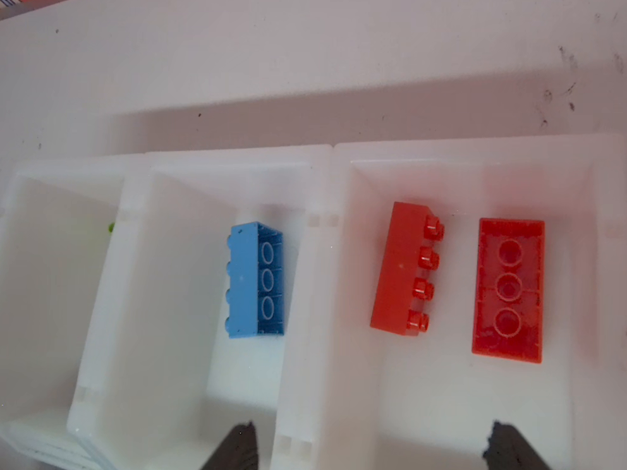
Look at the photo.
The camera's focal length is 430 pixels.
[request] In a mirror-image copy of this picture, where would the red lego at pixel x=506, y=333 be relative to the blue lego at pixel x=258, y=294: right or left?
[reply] Left.
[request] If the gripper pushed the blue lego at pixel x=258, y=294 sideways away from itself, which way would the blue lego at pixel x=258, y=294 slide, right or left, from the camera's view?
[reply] Left.
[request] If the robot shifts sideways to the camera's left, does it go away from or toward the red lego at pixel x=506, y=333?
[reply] Away from.
